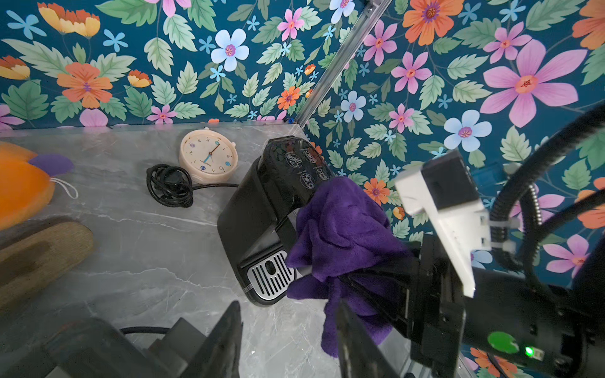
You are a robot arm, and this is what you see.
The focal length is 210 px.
Query: Distance of the black coffee machine at pixel [278, 183] from the gripper fingertips? Roughly is fine. Answer in a sentence.
Result: From the fingertips, the distance to the black coffee machine at pixel [278, 183] comes to 206 mm.
Query: Side of the cream clock at pixel [208, 159] with respect to the end effector: left or right? Answer in a sentence.
Result: Horizontally, the cream clock at pixel [208, 159] is offset from the gripper to the left.
Query: Along the gripper's forward direction, how far do the fingertips have left to the cream clock at pixel [208, 159]? Roughly is fine. Answer in a sentence.
Result: For the fingertips to be even with the cream clock at pixel [208, 159], the arm must advance 390 mm.
Query: So is the silver drip tray at pixel [270, 278] left of the fingers, or right of them? Answer in a sentence.
Result: Relative to the gripper, the silver drip tray at pixel [270, 278] is on the left.
Query: How much more must the gripper move forward for its fingers to be level with the silver drip tray at pixel [270, 278]? Roughly is fine. Answer in a sentence.
Result: Projected onto the approach axis, the distance from the fingertips to the silver drip tray at pixel [270, 278] comes to 237 mm.
Query: How far away does the purple cloth at pixel [340, 225] sit from the point where this was shot? Roughly is fine. Answer in a sentence.
Result: From the viewpoint of this photo, the purple cloth at pixel [340, 225] is 198 mm away.
Query: How far should you strafe to line up with the purple cloth at pixel [340, 225]? Roughly is fine. Answer in a sentence.
Result: To line the gripper up with the purple cloth at pixel [340, 225], it needs to move 45 mm to the right.
